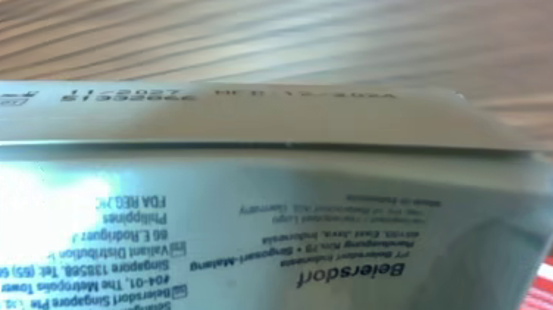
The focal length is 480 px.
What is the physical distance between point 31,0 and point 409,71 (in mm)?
232

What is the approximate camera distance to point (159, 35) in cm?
28.7

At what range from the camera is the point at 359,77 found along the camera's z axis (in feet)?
0.936

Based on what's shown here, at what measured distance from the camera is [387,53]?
0.283m

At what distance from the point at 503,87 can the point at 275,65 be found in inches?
5.05

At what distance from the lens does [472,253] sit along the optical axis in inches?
2.49

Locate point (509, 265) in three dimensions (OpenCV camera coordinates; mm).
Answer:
(31, 15, 65)

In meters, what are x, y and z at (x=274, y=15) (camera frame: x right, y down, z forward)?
(-0.002, -0.080, 0.284)

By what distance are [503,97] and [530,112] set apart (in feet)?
0.055

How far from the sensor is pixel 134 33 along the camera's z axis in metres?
0.288

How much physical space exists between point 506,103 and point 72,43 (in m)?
0.258

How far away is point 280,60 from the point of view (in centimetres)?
28.6

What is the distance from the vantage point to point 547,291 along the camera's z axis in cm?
25.7

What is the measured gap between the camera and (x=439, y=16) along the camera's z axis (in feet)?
0.918

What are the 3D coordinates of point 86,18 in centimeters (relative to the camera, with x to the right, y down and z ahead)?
(-11.7, -8.4, 28.8)

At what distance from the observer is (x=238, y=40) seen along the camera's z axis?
0.286 meters

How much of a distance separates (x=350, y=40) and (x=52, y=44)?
0.182 meters
